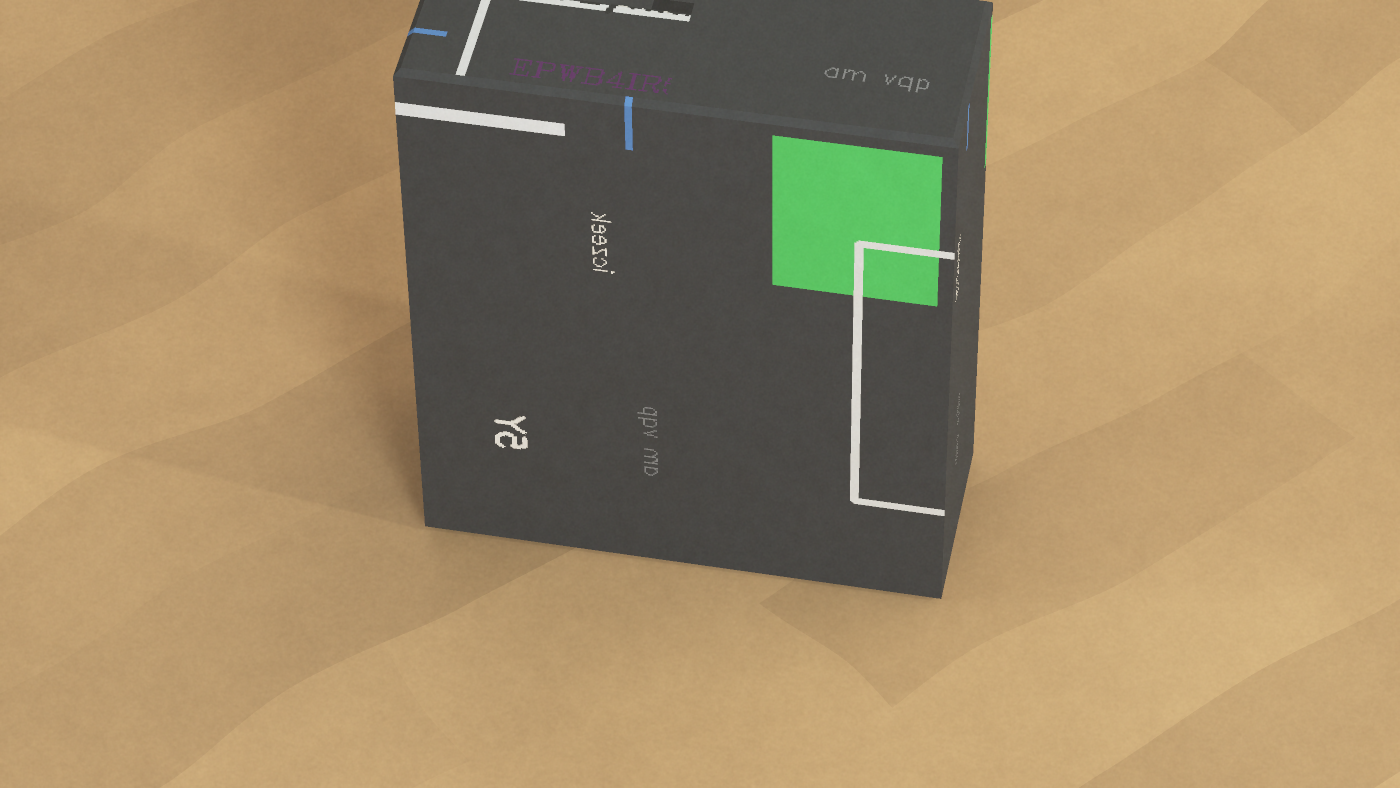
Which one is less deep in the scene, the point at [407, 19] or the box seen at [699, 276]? box seen at [699, 276]
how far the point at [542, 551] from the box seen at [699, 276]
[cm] 5.7
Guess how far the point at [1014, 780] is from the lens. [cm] 62.3
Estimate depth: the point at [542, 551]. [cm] 65.1
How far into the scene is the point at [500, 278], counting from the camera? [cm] 61.7
